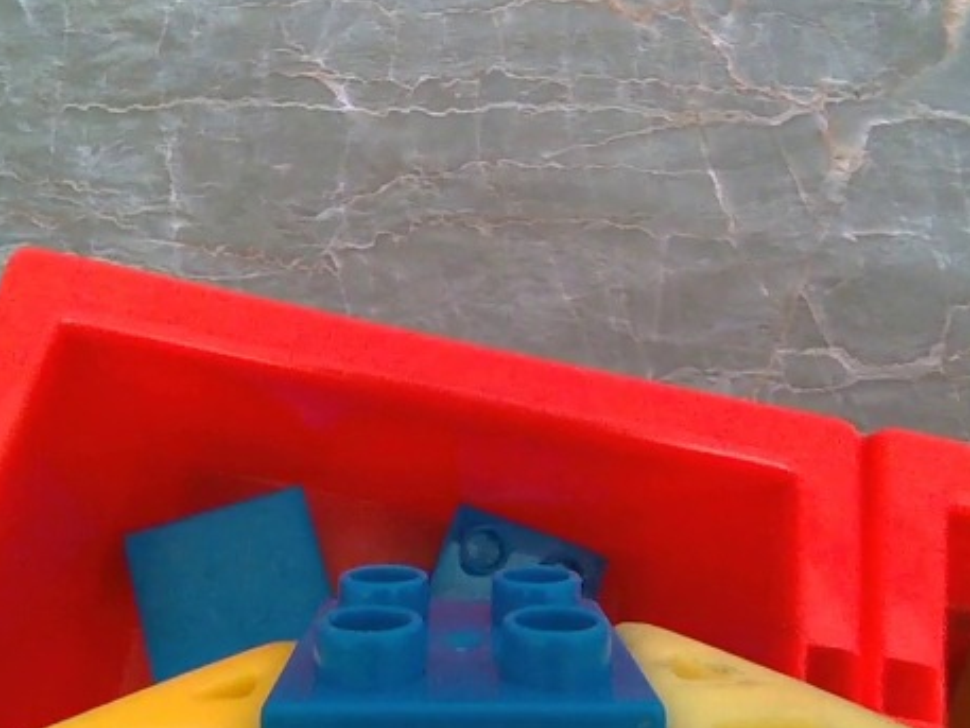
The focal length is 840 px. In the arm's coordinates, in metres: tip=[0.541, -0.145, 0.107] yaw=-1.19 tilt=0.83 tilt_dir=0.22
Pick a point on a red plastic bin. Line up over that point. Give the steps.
Red plastic bin: pixel (126, 400)
Where the gripper would land: (473, 678)
Error right in the image ~ -0.047 m
Error up in the image ~ 0.037 m
Image right, in the arm's axes = (cos(yaw), sin(yaw)) = (cos(-1.19), sin(-1.19)) = (0.372, -0.928)
Image up, in the arm's axes = (-sin(yaw), cos(yaw)) = (0.928, 0.372)
Move = error right * image right + error up * image up = -0.047 * (0.372, -0.928) + 0.037 * (0.928, 0.372) = (0.017, 0.057) m
New position = tip + move = (0.541, -0.145) + (0.017, 0.057) = (0.558, -0.088) m
Distance to move = sqrt(0.017**2 + 0.057**2) = 0.059 m
Lined up to begin with (within 0.02 m)? 0.059 >= 0.02, so no
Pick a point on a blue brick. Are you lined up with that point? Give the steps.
Blue brick: pixel (485, 546)
Where the gripper would land: (473, 678)
Error right in the image ~ 0.012 m
Error up in the image ~ 0.023 m
Image right, in the arm's axes = (cos(yaw), sin(yaw)) = (cos(-1.19), sin(-1.19)) = (0.372, -0.928)
Image up, in the arm's axes = (-sin(yaw), cos(yaw)) = (0.928, 0.372)
Move = error right * image right + error up * image up = 0.012 * (0.372, -0.928) + 0.023 * (0.928, 0.372) = (0.026, -0.003) m
New position = tip + move = (0.541, -0.145) + (0.026, -0.003) = (0.567, -0.148) m
Distance to move = sqrt(0.026**2 + (-0.003)**2) = 0.026 m
Lined up (within 0.02 m)? 0.026 >= 0.02, so no
